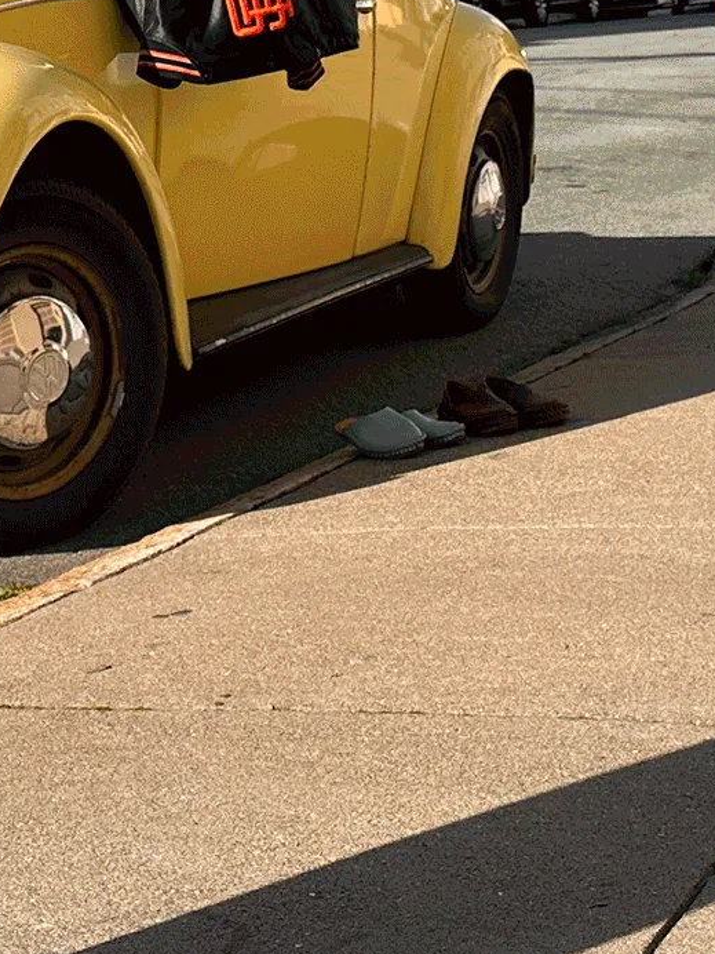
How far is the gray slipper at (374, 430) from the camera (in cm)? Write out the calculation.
Edge pixels: (338, 433), (423, 433)
Real size across the view ≈ 23.7 cm
Size in pixels = 423 - 338 = 85 px
Focal length ≈ 2320 px
Depth = focal length · real size / size in pixels = 2320 · 23.7 / 85 = 646.9 cm
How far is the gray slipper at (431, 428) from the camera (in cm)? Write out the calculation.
Edge pixels: (404, 416), (466, 435)
Real size across the view ≈ 18.4 cm
Size in pixels = √((466 - 404)² + (435 - 416)²) = 65 px
Depth = focal length · real size / size in pixels = 2320 · 18.4 / 65 = 656.7 cm
